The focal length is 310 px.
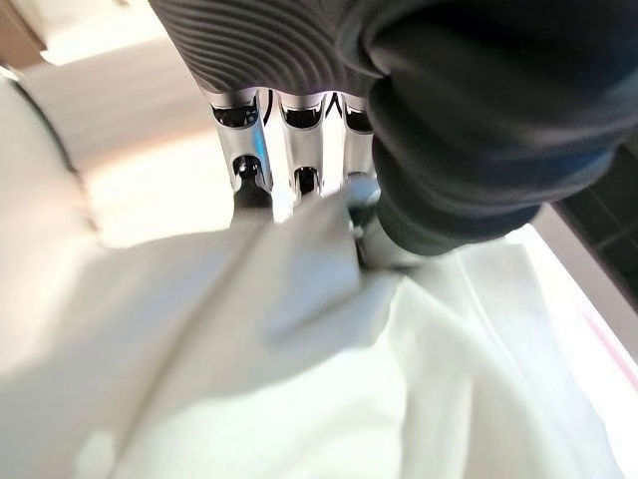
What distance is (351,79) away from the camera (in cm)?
13.1

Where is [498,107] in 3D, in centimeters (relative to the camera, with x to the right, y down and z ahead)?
(4.8, -4.3, 8.8)

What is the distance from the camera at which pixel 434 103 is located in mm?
79

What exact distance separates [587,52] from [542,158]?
0.032m

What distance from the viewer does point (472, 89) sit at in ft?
0.275

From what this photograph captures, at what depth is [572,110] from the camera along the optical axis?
88 mm

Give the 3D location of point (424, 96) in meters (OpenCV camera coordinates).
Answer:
(0.025, -0.042, 0.080)

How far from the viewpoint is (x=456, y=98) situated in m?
0.086

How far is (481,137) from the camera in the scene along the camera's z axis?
0.306 ft

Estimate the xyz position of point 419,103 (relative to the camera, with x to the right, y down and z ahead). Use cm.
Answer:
(2.5, -4.4, 8.7)

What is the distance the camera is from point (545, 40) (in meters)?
0.082

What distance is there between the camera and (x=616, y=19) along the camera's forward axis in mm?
78

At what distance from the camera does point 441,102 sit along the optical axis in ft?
0.263
